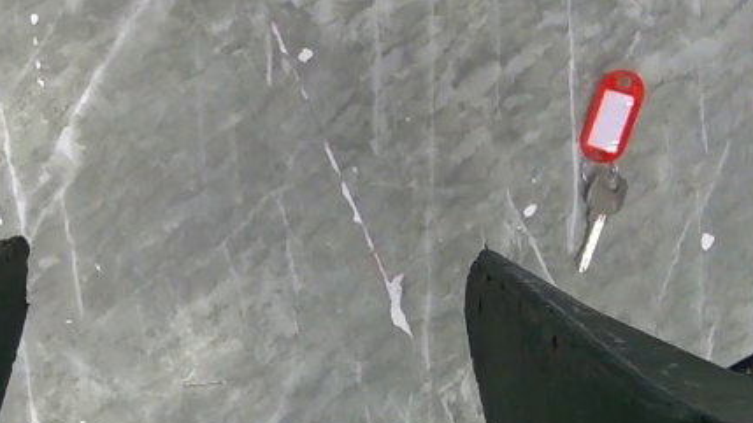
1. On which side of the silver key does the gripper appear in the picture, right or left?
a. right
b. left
b
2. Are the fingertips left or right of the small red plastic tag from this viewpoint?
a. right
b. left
b
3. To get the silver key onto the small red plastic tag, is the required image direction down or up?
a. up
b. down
a
